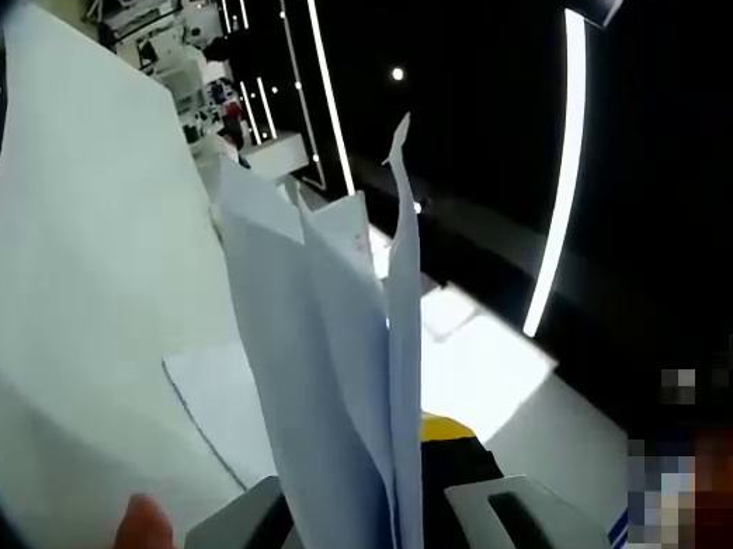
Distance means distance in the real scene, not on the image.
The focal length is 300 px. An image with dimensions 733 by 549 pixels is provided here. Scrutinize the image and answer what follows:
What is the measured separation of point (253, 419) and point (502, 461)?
2663 millimetres

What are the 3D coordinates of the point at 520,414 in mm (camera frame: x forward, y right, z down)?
(2298, 1436, 1343)

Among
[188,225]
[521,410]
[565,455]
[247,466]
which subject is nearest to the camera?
[247,466]

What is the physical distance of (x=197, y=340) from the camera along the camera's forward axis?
0.668 ft

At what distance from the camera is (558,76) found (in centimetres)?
146.3

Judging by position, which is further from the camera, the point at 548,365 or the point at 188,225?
the point at 548,365

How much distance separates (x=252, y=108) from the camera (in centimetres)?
620.3

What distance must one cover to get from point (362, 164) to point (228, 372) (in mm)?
4444

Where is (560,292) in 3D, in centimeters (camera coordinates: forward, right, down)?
(236.4, 183.7, 17.7)

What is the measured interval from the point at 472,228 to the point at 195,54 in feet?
10.23

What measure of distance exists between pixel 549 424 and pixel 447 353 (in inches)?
53.82

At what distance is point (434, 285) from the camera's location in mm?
3884

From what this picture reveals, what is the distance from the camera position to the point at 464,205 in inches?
119.09

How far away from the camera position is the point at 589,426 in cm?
195.1

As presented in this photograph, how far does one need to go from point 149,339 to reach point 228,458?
7.9 cm

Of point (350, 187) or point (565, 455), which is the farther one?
point (350, 187)

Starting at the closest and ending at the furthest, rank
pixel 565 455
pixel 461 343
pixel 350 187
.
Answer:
pixel 565 455
pixel 461 343
pixel 350 187

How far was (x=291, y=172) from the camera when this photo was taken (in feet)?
19.05

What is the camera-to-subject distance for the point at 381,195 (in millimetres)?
4349

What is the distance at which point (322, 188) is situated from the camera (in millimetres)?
5864

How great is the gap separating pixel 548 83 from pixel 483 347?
2681mm

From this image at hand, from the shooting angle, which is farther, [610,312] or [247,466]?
[610,312]

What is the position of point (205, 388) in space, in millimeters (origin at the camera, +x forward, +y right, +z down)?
(168, -110, 76)
